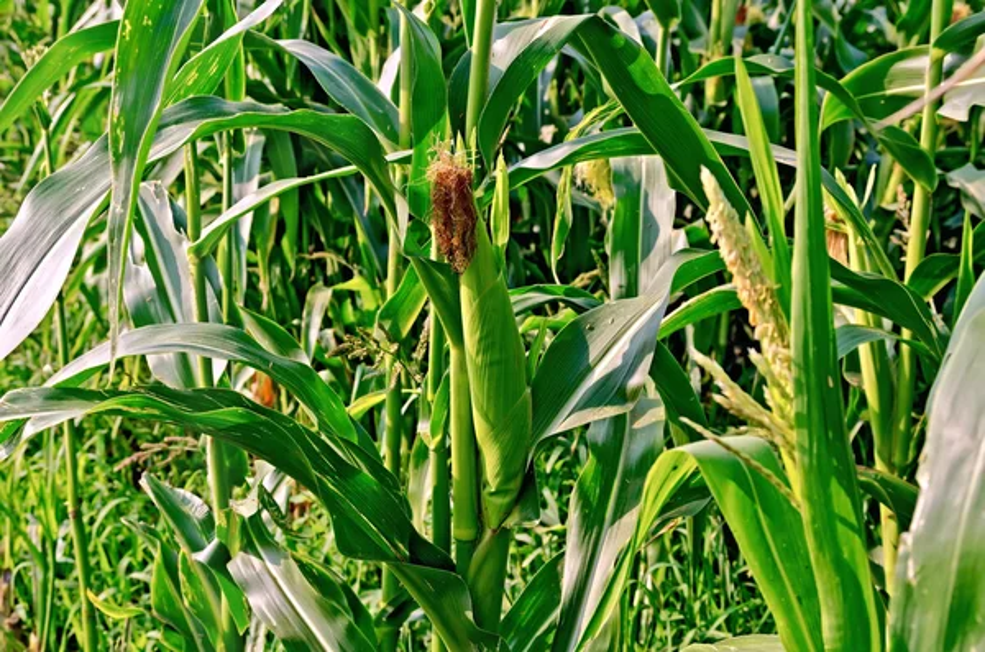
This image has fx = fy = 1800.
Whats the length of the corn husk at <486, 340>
Probably 0.27 metres.
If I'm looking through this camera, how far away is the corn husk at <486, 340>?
Somewhere near 1.35 metres.
